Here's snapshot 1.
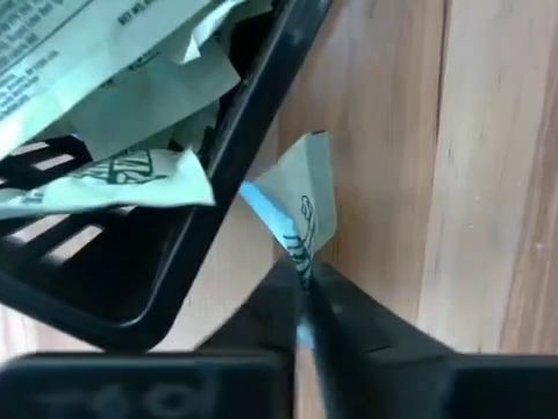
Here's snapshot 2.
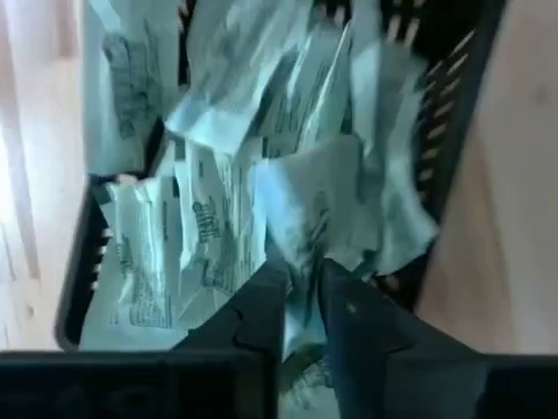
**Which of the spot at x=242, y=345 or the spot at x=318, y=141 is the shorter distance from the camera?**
The spot at x=242, y=345

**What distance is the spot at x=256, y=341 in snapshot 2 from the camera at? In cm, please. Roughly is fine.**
Approx. 6 cm

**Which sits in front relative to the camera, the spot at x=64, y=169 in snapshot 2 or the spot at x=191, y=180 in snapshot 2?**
The spot at x=191, y=180 in snapshot 2

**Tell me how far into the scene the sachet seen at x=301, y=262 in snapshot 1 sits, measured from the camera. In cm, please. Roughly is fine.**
Approx. 10 cm

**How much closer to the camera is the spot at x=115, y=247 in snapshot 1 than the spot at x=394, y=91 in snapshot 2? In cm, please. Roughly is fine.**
3 cm

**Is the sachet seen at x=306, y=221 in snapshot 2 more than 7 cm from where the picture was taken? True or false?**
True

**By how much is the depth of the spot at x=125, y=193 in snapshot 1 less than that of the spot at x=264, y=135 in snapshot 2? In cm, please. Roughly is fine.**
5 cm

